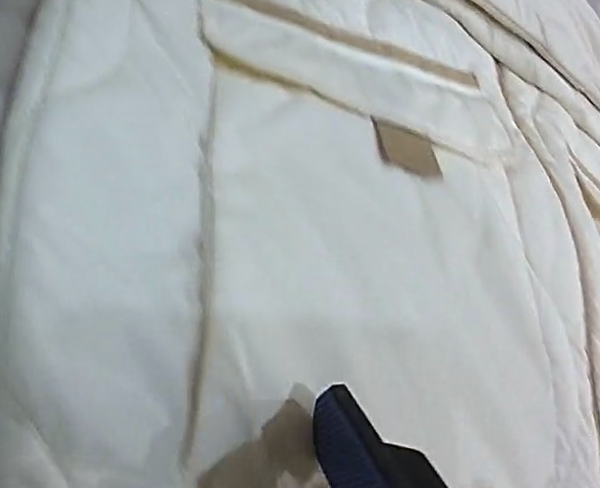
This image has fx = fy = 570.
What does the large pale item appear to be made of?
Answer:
It appears to be made of fabric.
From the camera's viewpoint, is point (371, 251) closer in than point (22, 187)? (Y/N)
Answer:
N.
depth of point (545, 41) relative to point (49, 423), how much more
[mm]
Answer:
222
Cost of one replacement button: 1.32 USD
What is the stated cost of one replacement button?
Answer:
The stated cost is 1.32 USD.
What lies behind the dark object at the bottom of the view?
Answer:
A pale fabric surface with seams lies behind it.
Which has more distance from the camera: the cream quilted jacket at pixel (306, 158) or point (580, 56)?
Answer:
point (580, 56)
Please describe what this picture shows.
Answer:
The picture shows a close view of a cream-coloured padded fabric item with tan trim, a flap and a small brown tab, with a dark blue and black object at the lower edge.
